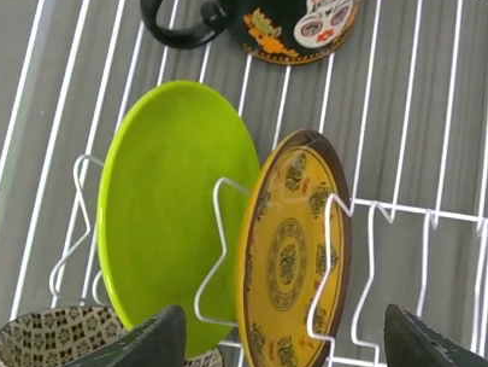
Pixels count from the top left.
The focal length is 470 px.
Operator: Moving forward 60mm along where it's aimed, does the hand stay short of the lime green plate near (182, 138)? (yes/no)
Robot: Yes
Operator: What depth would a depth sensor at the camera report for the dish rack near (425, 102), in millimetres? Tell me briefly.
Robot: The camera is 365mm from the dish rack.
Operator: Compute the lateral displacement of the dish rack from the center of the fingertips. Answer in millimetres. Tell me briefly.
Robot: For the dish rack: 105mm right.
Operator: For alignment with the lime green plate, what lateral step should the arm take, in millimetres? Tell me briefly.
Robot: Probably 55mm left.
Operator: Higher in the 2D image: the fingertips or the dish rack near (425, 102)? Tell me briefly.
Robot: The dish rack near (425, 102) is higher in the 2D image.
